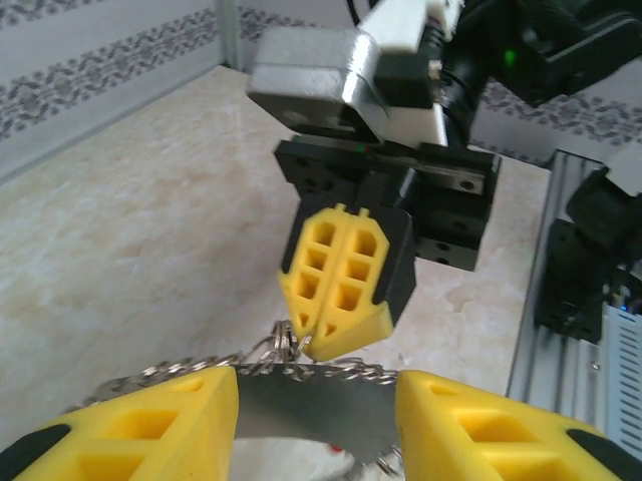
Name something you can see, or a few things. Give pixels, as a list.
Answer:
- keyring [284,344]

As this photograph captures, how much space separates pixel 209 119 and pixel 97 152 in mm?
197

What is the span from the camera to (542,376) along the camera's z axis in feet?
1.340

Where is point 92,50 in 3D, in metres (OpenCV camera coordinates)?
(-0.368, -0.321, 0.648)

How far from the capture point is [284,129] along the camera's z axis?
0.707 metres

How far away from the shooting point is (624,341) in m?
0.442

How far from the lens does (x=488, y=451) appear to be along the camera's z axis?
59 millimetres

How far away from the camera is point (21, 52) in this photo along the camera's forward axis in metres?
0.559

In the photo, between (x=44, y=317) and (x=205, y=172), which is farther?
(x=205, y=172)

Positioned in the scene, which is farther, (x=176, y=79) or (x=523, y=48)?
(x=176, y=79)

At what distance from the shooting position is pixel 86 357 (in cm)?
39.4

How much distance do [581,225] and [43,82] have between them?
0.765 meters

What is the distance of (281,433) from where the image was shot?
7.06 inches

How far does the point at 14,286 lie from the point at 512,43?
1.741 feet

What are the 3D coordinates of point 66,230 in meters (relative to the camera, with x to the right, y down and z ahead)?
(-0.322, -0.017, 0.508)

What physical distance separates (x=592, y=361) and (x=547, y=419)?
451 millimetres

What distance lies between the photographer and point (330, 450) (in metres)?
0.346

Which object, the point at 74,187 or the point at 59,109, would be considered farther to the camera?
the point at 59,109
